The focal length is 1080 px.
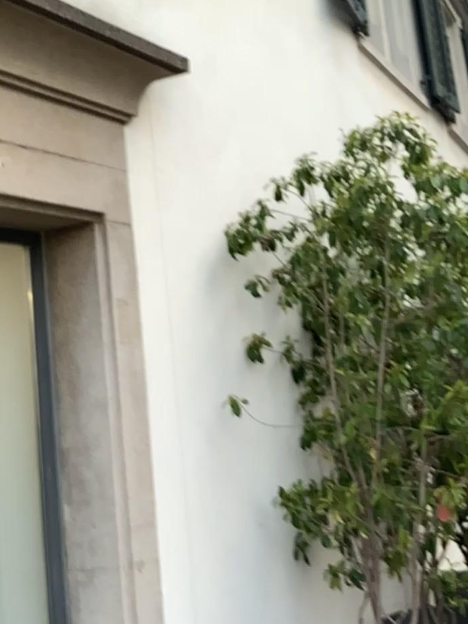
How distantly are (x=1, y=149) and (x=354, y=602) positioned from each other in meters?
2.62

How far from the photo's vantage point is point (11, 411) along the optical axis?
370 cm

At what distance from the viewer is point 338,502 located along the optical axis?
13.0 ft

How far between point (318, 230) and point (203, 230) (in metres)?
0.45

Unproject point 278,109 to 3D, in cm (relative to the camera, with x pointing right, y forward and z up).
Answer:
(20, 493, 93)

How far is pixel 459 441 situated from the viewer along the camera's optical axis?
12.7 ft

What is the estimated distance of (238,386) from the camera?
416cm

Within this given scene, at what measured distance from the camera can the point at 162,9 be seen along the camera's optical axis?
4.01 metres

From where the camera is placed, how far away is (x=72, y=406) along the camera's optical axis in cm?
350

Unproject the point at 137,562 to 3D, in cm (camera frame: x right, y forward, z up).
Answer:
(-30, 346, -77)

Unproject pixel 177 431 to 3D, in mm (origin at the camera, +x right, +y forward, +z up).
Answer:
(-187, 3718, -402)

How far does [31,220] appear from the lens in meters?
3.37

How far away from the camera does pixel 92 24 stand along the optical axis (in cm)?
336

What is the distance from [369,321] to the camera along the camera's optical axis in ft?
12.9
